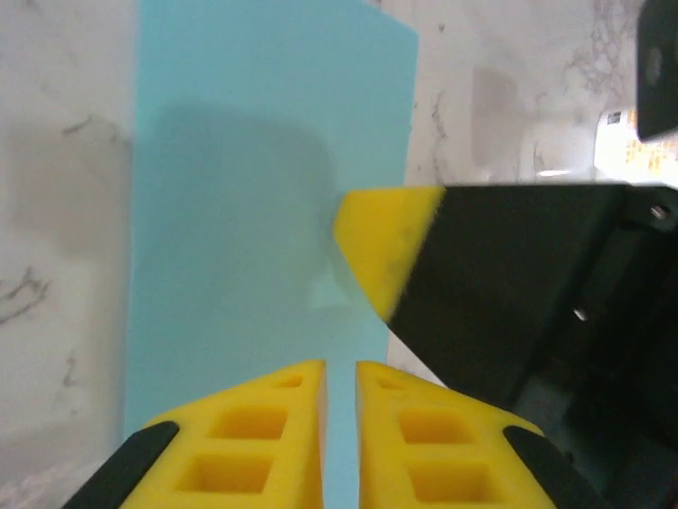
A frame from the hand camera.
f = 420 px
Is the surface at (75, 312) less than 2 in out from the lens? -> No.
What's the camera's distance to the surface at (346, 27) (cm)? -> 13.0 cm.
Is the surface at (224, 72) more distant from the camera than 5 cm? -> Yes.
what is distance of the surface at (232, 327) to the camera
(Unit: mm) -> 114 mm.
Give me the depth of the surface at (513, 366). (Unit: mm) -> 87 mm.
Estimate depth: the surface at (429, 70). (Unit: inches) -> 6.4 in.
